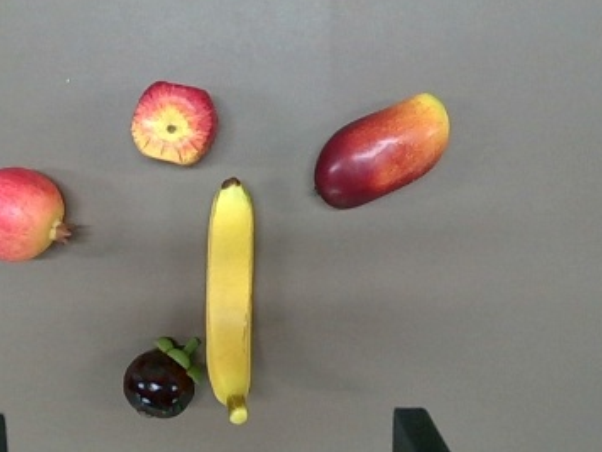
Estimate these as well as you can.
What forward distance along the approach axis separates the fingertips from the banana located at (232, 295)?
37.9 centimeters
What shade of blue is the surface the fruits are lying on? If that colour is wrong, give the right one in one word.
Grey
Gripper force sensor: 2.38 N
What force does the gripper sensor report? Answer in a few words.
2.38 N
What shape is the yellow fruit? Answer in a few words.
Long and slightly curved
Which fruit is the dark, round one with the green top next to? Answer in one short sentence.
It is next to the lower part of the banana.
